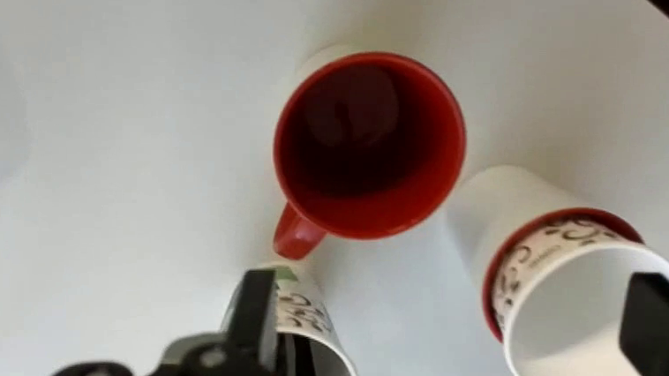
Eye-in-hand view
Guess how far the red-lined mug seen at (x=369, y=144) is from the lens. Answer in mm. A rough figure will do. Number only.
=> 405
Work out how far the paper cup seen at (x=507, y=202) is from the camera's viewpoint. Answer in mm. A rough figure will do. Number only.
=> 353
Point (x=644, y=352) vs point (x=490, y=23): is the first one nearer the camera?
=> yes
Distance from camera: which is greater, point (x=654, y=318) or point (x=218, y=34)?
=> point (x=218, y=34)
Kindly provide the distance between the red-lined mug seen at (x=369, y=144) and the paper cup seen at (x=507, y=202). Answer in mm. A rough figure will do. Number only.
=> 95
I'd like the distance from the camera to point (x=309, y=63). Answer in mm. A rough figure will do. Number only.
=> 387
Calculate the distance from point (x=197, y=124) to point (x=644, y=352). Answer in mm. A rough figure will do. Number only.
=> 301
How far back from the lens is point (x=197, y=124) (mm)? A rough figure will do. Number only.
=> 396
